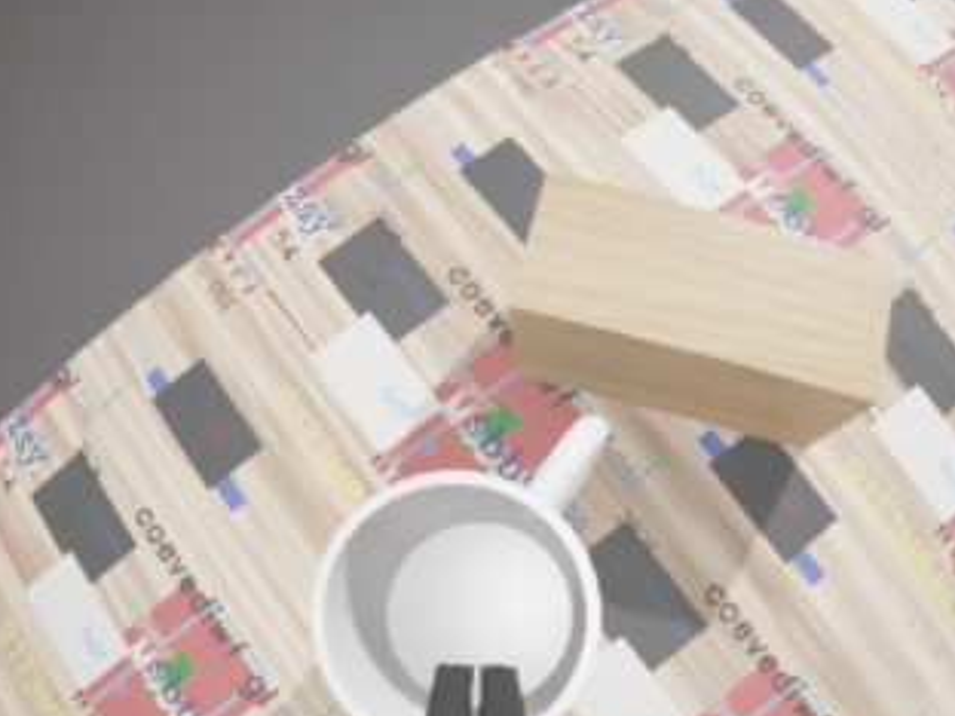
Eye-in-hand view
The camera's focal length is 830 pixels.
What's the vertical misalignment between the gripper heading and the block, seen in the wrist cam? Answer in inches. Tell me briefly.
Approximately 1.2 inches up.
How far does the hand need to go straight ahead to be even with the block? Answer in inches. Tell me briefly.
5.4 inches.
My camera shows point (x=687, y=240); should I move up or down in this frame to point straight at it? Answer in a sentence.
Shift up, then it points at point (x=687, y=240).
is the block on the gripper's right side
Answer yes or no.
yes
